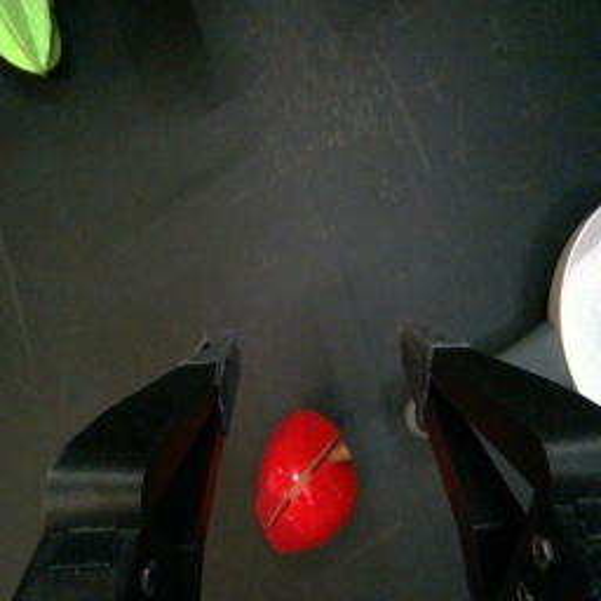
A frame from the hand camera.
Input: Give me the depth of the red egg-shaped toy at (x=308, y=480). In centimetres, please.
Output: 17.9 cm
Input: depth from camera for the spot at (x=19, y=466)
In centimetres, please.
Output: 23.2 cm
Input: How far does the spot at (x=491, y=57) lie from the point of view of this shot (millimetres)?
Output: 244 mm
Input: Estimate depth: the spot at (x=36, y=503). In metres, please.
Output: 0.229 m
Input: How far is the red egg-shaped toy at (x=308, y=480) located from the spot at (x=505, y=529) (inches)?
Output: 3.8 in
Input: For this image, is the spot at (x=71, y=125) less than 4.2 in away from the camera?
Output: No
